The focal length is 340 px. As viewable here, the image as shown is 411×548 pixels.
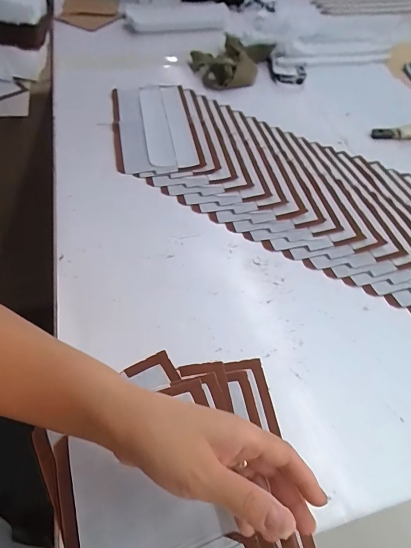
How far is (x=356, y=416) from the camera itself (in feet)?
1.006

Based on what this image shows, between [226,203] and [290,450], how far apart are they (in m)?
0.314

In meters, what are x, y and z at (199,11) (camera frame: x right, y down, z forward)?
(-0.013, -0.547, 0.712)

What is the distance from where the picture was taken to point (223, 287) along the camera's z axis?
0.377 metres

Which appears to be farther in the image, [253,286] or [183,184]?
[183,184]

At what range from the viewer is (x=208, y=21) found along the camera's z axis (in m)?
0.747

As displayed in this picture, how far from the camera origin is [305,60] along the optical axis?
673mm

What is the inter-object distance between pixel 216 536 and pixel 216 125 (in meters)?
0.512

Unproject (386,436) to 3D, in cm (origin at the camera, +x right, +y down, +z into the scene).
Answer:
(15.9, 14.2, 30.0)

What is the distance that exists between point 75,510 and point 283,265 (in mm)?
302

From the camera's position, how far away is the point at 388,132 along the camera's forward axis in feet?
1.801

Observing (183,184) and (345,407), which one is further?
(183,184)

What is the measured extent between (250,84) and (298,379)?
0.542 meters

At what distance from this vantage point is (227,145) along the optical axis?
0.502 m

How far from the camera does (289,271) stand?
396 mm

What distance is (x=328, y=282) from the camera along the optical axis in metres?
0.392

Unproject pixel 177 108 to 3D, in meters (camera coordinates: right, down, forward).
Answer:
(-0.044, -0.261, 0.539)

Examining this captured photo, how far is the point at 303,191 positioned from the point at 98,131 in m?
0.350

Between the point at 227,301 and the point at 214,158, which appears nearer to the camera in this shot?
the point at 227,301

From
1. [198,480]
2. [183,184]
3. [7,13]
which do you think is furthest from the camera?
[7,13]

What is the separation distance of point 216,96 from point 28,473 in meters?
0.622

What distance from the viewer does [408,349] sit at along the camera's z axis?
35.1 cm

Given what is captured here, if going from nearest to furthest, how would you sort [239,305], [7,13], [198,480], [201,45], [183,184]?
1. [198,480]
2. [239,305]
3. [183,184]
4. [7,13]
5. [201,45]
